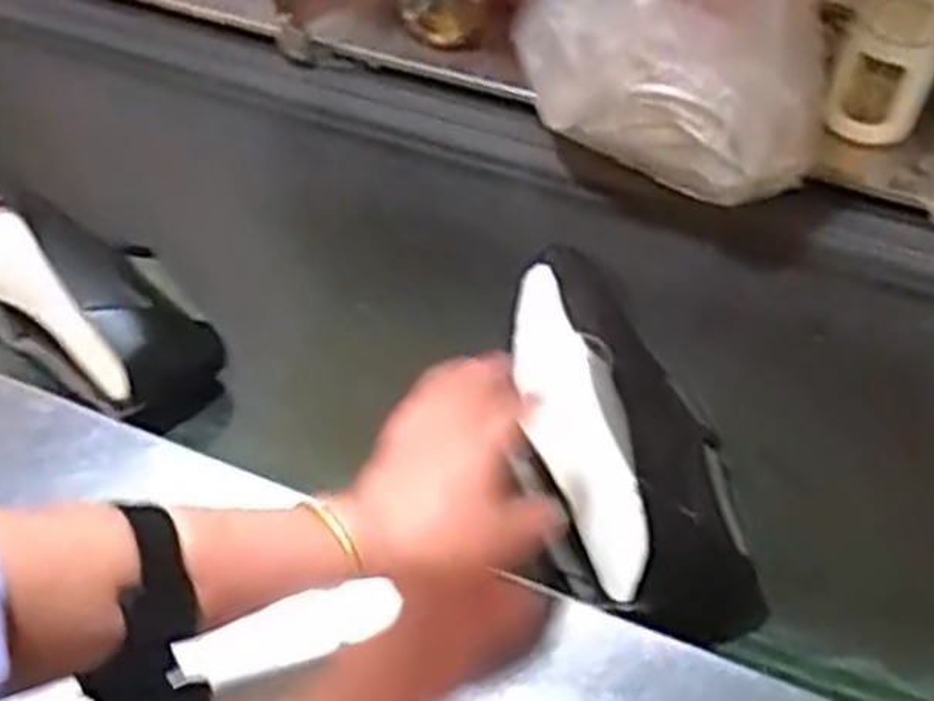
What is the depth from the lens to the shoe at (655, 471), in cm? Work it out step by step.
Edge pixels: (555, 245), (688, 642)
Physical span across the line of sight ≈ 27.0 cm
Apparent span = √((688 − 555)² + (642 − 245)²) = 419 px
Focal length ≈ 1100 px
Distance from the camera = focal length × physical span / apparent span = 1100 × 27.0 / 419 = 70.9 cm
